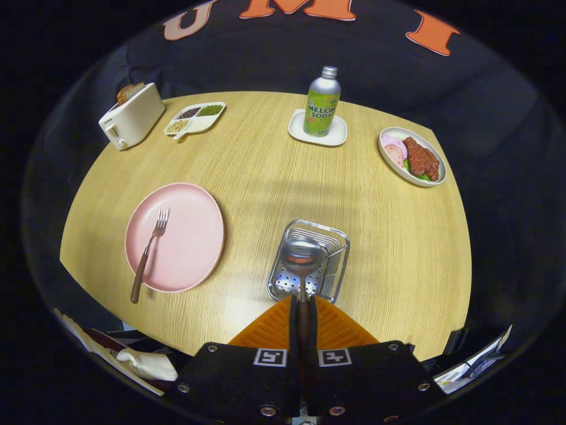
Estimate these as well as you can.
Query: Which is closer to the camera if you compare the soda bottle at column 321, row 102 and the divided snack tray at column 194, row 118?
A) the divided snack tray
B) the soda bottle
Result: B
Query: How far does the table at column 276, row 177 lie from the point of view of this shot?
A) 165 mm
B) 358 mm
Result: B
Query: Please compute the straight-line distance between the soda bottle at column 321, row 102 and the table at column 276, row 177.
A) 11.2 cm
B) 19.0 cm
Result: B
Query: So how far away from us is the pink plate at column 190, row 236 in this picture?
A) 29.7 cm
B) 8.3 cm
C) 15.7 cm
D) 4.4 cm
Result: A
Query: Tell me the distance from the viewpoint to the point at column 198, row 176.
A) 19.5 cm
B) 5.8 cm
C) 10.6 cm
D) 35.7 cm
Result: D
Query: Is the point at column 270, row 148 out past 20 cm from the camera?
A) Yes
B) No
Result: A
